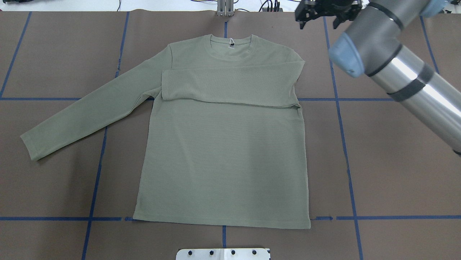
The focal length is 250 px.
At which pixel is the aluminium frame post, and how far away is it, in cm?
(225, 8), 98.9 cm
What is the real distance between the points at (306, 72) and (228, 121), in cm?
35.2
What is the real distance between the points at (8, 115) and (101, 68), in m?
0.337
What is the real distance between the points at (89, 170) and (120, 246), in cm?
25.6
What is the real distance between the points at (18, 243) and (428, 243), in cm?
119.4
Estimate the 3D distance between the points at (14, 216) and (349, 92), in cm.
115.3
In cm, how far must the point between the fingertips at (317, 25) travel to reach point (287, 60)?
26.1
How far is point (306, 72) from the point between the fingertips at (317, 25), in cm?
26.8
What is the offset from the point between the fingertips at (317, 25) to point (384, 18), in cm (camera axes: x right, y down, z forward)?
1.8, 10.0, -27.2
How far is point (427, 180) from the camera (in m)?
0.806
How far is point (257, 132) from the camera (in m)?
0.854
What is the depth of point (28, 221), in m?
0.745
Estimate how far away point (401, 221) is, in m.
0.761
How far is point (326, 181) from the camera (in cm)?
79.8
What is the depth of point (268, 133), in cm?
85.4
